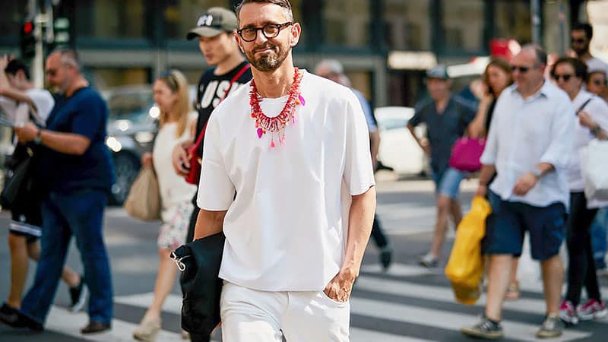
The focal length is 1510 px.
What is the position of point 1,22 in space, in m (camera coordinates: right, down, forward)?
(-7.85, -3.85, 39.10)

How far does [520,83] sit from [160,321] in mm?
3085

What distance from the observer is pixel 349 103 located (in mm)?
5394

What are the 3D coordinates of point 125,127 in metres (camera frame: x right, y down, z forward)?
(-2.95, -0.72, 24.94)

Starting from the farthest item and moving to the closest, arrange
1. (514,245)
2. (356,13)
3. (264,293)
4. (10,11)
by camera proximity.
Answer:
(356,13)
(10,11)
(514,245)
(264,293)

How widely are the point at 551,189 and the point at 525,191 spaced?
0.28 meters

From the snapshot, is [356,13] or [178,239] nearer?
[178,239]

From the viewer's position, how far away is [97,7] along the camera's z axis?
138 ft

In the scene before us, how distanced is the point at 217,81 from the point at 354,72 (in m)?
42.3

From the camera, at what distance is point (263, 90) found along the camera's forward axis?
5501mm

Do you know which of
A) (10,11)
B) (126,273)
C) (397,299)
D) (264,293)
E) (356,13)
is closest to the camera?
(264,293)

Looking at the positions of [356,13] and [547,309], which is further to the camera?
[356,13]

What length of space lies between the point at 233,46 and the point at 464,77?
30.4 metres

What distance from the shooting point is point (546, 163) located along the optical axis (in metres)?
9.53

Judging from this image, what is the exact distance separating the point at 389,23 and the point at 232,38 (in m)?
44.0

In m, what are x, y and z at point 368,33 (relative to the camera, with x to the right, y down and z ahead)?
(2.21, -4.66, 51.26)

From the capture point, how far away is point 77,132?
10.3 m

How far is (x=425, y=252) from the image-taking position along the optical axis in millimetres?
16289

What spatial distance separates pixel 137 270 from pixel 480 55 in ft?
140

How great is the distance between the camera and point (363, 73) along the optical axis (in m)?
50.8

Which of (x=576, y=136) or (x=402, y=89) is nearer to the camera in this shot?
(x=576, y=136)

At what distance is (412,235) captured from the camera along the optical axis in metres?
18.4

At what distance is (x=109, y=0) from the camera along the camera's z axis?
4244 centimetres
